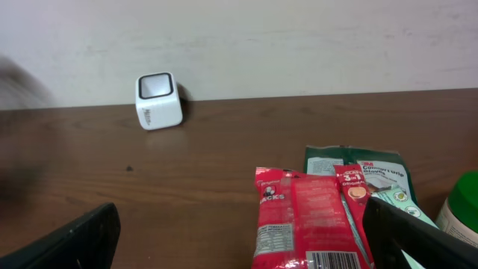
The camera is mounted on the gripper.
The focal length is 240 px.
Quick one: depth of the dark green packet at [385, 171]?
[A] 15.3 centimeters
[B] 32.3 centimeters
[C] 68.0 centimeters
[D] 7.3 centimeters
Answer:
B
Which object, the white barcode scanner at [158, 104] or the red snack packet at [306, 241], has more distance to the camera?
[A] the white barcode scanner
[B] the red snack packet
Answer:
A
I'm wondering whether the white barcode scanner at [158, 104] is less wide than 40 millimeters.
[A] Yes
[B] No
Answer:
B
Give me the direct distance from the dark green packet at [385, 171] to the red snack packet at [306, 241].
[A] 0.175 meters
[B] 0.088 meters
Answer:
A
